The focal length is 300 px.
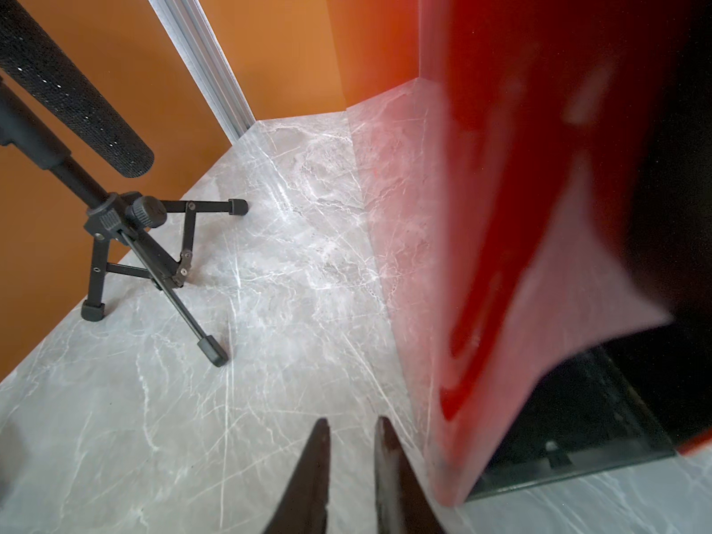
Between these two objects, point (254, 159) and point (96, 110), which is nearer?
point (96, 110)

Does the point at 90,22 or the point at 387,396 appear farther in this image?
the point at 90,22

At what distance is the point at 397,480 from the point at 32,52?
12.65 inches

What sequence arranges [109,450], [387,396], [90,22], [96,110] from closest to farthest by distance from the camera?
[387,396], [109,450], [96,110], [90,22]

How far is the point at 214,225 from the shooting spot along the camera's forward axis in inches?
12.61

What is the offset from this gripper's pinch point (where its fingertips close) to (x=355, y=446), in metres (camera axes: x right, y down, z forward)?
(0.000, 0.037, 0.059)

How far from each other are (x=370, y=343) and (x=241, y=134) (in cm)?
44.8

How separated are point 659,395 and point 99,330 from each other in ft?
1.26

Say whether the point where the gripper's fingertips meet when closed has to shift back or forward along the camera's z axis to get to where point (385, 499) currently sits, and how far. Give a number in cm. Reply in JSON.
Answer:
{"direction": "back", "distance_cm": 2.5}

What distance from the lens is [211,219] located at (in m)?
0.33

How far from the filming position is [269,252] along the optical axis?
26.8 cm

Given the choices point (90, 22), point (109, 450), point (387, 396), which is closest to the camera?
point (387, 396)

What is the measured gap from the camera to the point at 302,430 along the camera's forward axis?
16.7cm

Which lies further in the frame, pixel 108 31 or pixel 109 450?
pixel 108 31

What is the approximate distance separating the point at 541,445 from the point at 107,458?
246 mm

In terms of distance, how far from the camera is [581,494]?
0.12 meters

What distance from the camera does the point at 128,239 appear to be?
0.657ft

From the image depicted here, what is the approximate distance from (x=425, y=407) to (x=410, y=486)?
0.10 meters

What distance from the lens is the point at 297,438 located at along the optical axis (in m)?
0.17

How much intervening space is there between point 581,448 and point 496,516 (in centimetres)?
4.5

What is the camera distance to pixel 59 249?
0.31 metres

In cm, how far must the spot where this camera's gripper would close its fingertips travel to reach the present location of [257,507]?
9.6

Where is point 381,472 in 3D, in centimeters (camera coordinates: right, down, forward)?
(0.6, 4.9, 7.7)

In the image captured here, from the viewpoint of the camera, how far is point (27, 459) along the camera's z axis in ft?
0.66

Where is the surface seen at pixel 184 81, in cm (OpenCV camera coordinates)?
(-24.7, -25.0, 42.4)

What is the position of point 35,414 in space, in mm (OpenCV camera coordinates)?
(-242, 104, 225)

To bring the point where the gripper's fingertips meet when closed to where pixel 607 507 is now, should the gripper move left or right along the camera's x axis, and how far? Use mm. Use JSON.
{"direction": "right", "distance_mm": 98}
